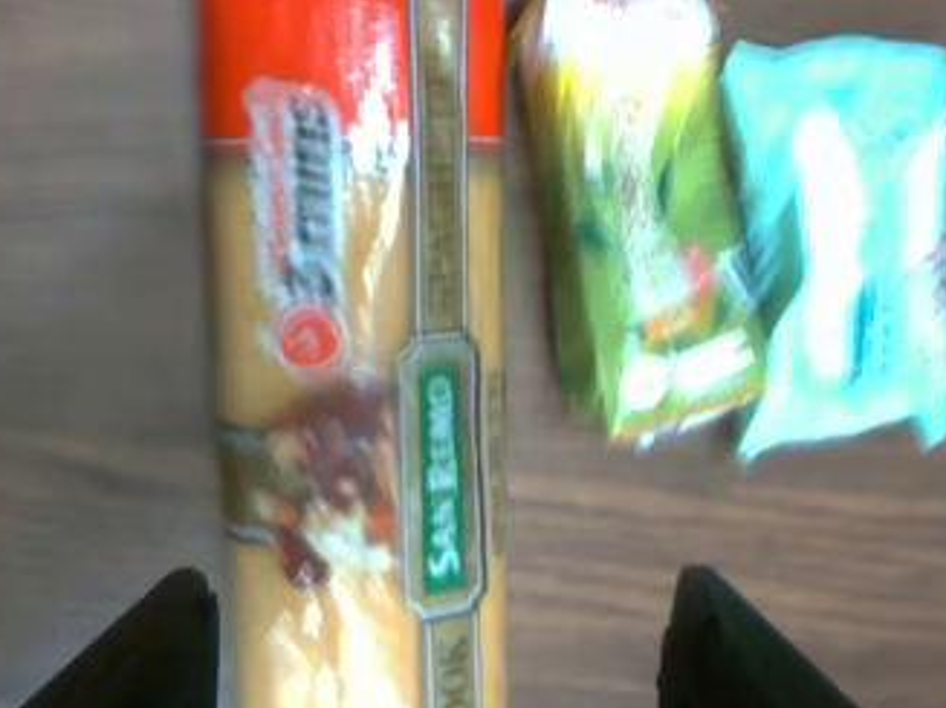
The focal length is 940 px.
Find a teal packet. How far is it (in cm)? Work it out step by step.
Pixel: (843, 99)
Edges: (843, 38), (861, 430)
Size in the image = sqrt((861 - 843)**2 + (430 - 38)**2) = 392 px
Actual size ~ 12.4 cm
Depth = focal length * actual size / size in the image = 940 * 12.4 / 392 = 29.7 cm
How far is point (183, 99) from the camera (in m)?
0.271
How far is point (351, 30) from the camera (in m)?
0.240
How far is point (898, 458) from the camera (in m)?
0.326
